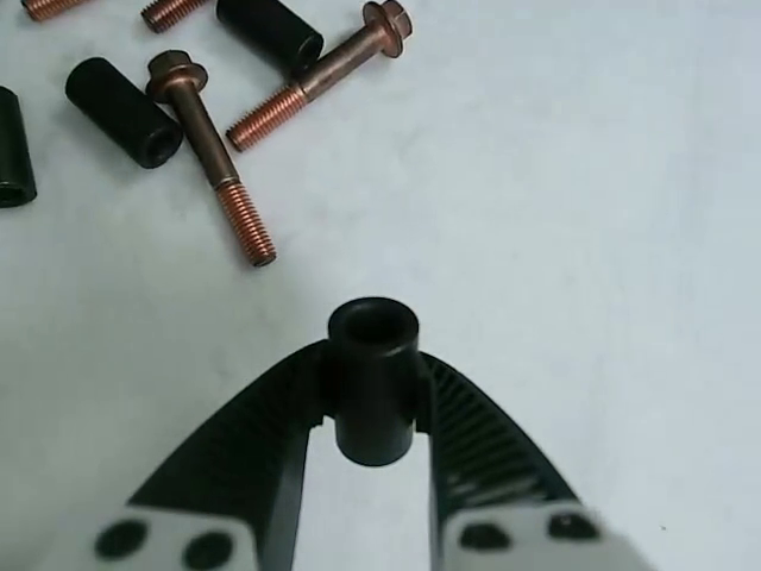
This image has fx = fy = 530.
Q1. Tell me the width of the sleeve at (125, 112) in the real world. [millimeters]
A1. 17 mm

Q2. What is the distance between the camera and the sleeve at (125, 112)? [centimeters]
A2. 16.4 cm

